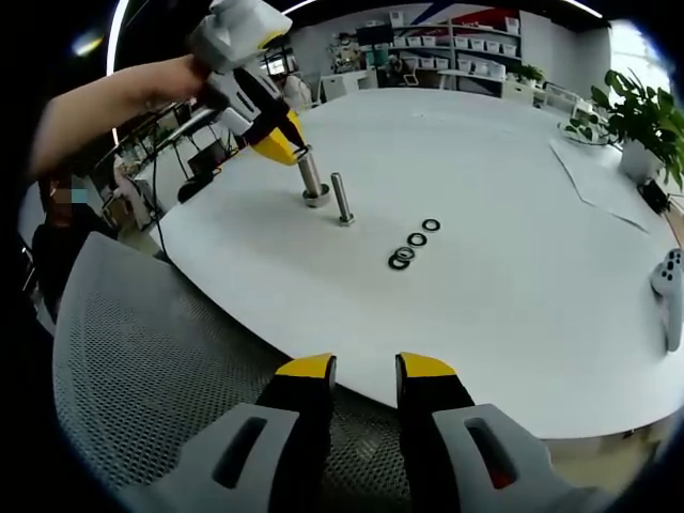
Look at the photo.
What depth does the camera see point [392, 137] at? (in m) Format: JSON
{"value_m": 0.406}

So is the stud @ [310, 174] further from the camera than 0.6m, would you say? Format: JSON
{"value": false}

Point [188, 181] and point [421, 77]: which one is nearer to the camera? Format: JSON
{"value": "point [188, 181]"}

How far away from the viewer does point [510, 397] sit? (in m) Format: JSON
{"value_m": 0.106}

